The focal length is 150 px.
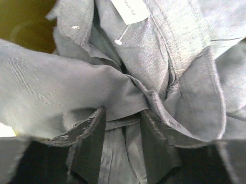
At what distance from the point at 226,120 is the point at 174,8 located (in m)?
0.102

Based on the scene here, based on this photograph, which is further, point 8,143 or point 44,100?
point 44,100

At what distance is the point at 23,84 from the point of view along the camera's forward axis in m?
0.121

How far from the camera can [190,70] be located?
5.09 inches

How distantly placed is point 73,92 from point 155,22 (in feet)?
0.299

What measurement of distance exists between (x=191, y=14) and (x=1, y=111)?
0.186 meters

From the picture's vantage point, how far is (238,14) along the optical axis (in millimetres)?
133

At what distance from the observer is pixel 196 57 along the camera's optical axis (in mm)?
128

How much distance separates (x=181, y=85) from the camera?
13.4 centimetres

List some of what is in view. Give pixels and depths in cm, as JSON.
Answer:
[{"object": "grey shirt", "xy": [154, 76], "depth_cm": 13.4}]

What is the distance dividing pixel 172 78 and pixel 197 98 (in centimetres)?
2.7

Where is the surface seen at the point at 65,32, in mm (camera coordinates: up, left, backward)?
(57, 56, -144)

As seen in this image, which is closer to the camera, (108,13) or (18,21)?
(108,13)

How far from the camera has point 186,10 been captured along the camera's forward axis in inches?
4.80

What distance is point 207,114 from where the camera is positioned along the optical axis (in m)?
0.120

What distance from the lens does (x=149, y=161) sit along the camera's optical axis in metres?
0.094

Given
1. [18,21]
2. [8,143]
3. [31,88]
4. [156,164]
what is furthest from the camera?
[18,21]

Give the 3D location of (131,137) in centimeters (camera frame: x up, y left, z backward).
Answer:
(-4.2, -0.7, -14.0)
